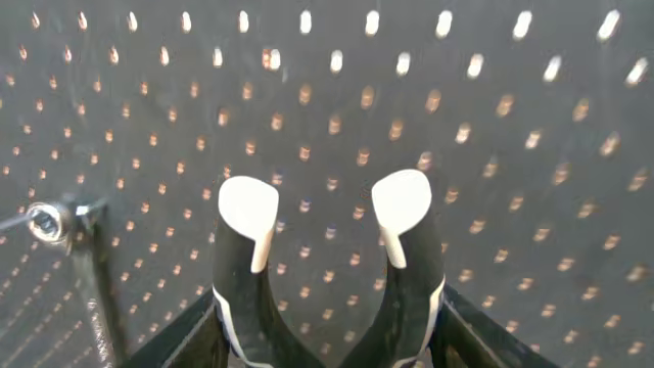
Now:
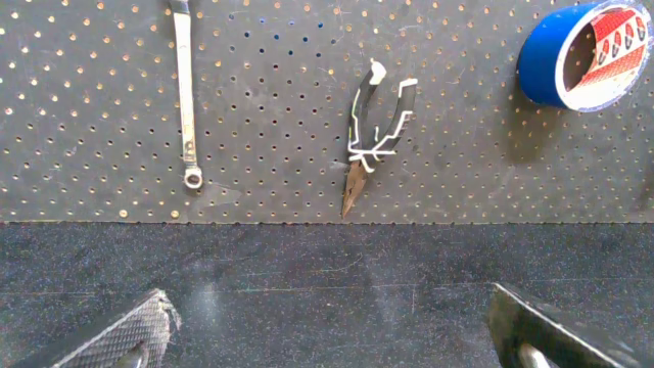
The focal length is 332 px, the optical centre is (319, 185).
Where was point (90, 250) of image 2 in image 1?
out of view
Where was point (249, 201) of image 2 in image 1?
out of view
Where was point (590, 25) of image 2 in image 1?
out of view
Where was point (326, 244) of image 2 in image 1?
out of view
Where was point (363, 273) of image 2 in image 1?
out of view
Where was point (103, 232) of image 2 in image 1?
out of view
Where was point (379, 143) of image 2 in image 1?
out of view
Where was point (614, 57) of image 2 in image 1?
out of view
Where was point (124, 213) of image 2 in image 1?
out of view
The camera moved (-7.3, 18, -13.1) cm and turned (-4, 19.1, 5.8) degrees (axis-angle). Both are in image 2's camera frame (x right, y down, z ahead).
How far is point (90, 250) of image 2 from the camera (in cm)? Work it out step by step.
In image 1: out of view, so can't triangulate
Estimated depth ≈ 31.7 cm
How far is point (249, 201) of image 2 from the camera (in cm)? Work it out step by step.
In image 1: out of view, so can't triangulate
Estimated depth ≈ 36.5 cm
